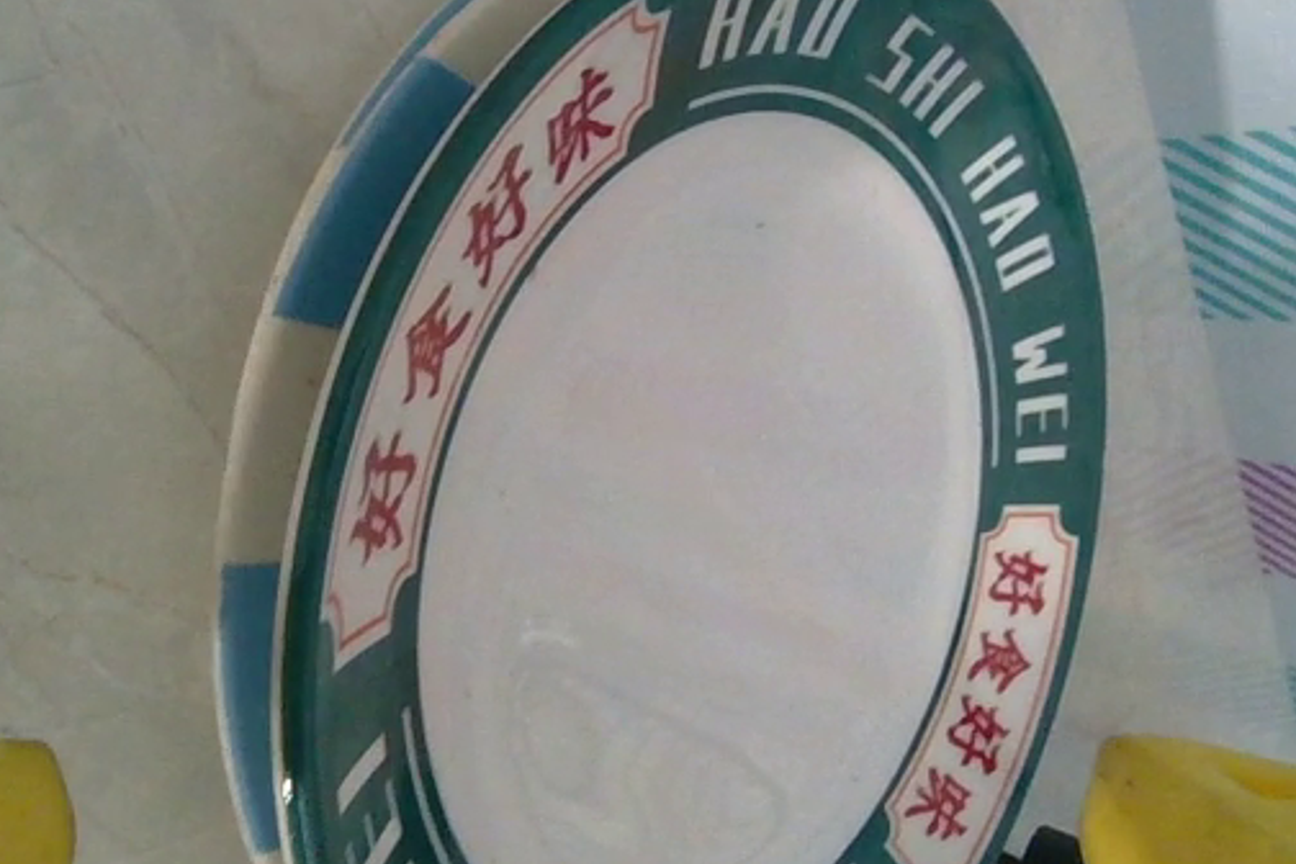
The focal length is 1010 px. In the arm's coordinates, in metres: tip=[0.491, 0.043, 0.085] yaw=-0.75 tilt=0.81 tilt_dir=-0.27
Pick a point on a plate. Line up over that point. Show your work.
Plate: at (693, 543)
Where the gripper would land: (382, 696)
Gap right in the picture ≈ 0.068 m
Gap up in the picture ≈ 0.005 m
Picture right, in the arm's axes = (cos(yaw), sin(yaw)) = (cos(-0.75), sin(-0.75)) = (0.732, -0.682)
Picture up, in the arm's axes = (-sin(yaw), cos(yaw)) = (0.682, 0.732)
Move = gap right × picture right + gap up × picture up = 0.068 × (0.732, -0.682) + 0.005 × (0.682, 0.732) = (0.053, -0.043) m
Goal = tip + move = (0.491, 0.043) + (0.053, -0.043) = (0.544, 0.000) m
Length of the move = √(0.053² + (-0.043)²) = 0.068 m
Lined up before the move (within 0.02 m)? 0.068 ≥ 0.02, so no
